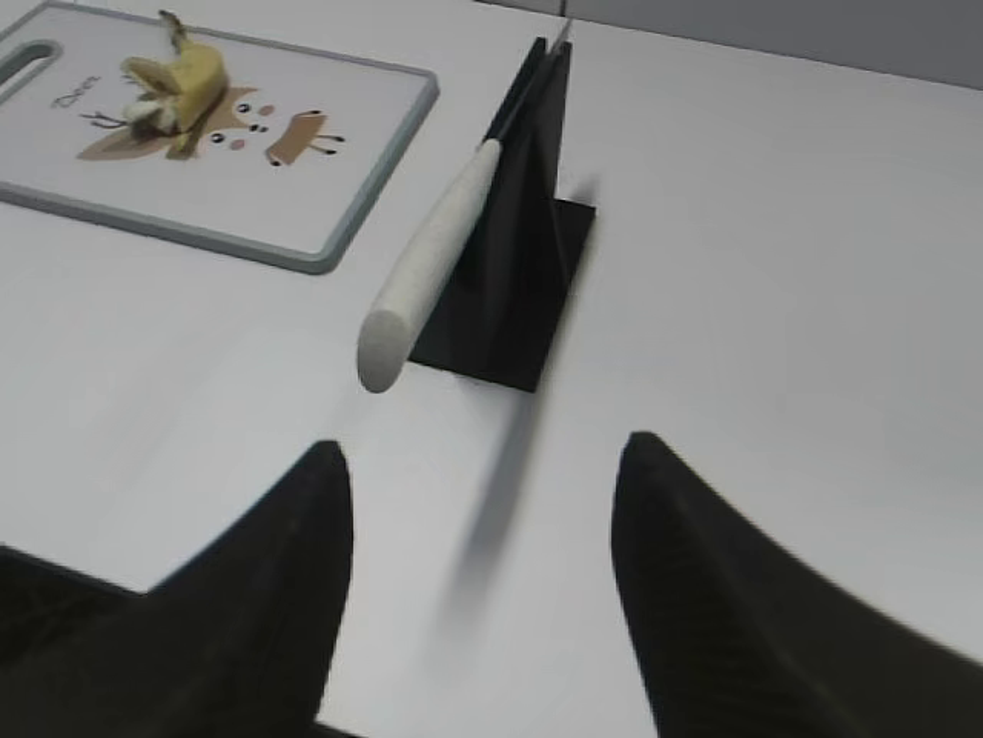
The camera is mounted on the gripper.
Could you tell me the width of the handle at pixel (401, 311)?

About 0.7 in across.

